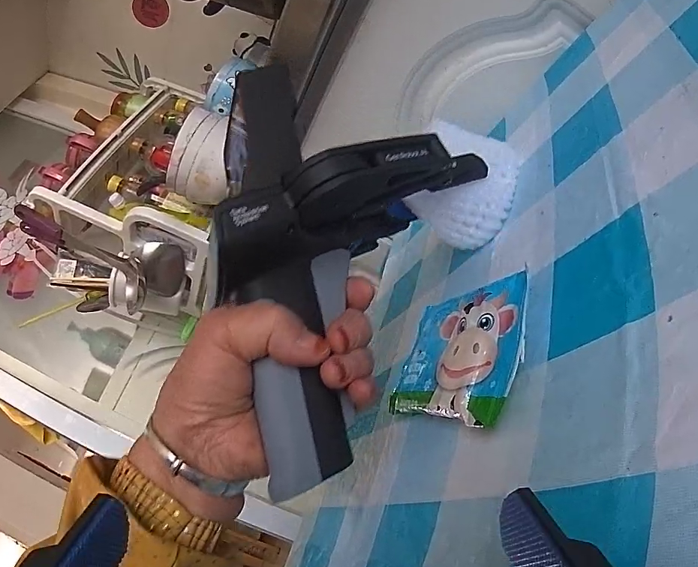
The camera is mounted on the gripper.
Check which of the spot at x=472, y=4 and the spot at x=345, y=115 is farther from the camera.
Answer: the spot at x=345, y=115
Check which of the spot at x=325, y=521 and the spot at x=579, y=94 is farther from the camera.
Answer: the spot at x=325, y=521
Check which of the spot at x=657, y=334 and the spot at x=226, y=251 is farther from the camera.
Answer: the spot at x=226, y=251
What's the depth of the spot at x=254, y=325 in this frame?
Answer: ~8.1 inches
